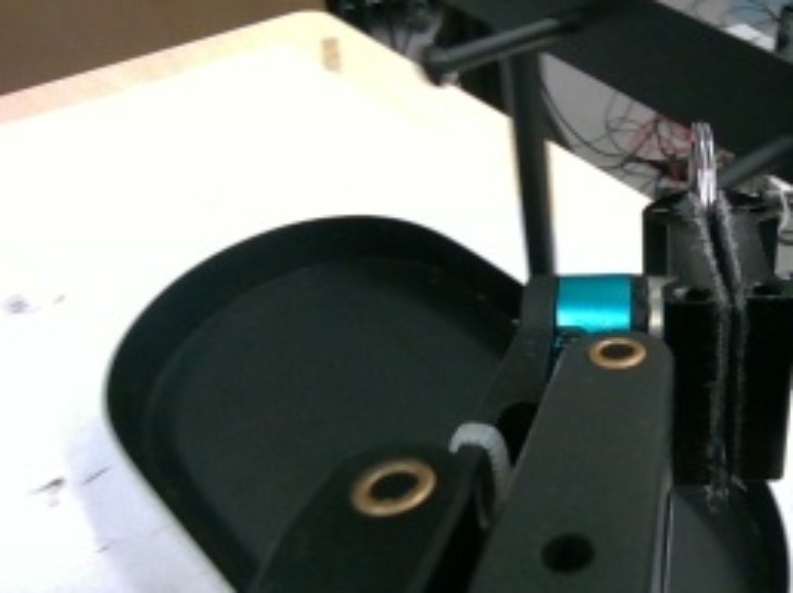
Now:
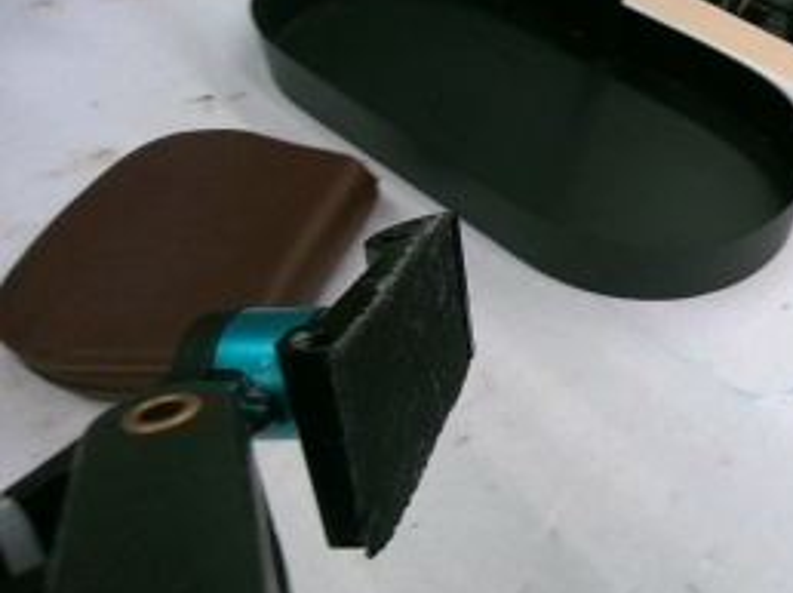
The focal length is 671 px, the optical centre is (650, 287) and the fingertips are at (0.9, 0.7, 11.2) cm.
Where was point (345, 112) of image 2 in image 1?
[200, 521]
